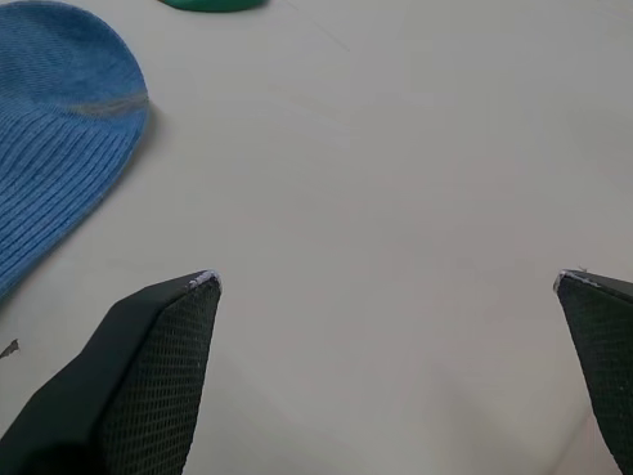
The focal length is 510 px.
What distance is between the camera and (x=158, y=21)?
0.979 ft

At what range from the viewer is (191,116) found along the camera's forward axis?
250 millimetres

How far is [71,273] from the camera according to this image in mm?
186

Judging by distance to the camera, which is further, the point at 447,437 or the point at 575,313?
the point at 447,437

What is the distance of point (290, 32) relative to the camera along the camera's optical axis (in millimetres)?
321

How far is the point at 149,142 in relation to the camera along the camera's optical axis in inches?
9.20

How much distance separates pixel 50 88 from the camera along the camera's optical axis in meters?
0.223

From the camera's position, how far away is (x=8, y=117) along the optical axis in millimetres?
209

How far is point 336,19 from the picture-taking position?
343 millimetres

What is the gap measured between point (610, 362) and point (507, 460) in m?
0.105

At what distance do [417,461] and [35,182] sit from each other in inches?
6.82

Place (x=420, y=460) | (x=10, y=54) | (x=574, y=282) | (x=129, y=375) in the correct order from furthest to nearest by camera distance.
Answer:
(x=10, y=54)
(x=420, y=460)
(x=574, y=282)
(x=129, y=375)

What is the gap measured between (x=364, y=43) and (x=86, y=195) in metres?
0.210

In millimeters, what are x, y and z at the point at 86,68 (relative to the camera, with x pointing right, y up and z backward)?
(-102, 75, -230)

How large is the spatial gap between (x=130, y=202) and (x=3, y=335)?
0.067 meters

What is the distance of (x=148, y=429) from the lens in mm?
68

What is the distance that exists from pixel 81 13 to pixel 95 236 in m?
0.104

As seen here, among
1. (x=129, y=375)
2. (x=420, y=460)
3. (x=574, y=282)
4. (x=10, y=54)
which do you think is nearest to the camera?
(x=129, y=375)

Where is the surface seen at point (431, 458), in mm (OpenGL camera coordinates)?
(38, -73, -163)

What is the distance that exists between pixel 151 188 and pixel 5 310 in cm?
7.1

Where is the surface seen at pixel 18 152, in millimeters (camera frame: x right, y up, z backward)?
(-117, 33, -204)

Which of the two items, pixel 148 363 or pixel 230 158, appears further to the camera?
pixel 230 158

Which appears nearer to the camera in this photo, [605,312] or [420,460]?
[605,312]
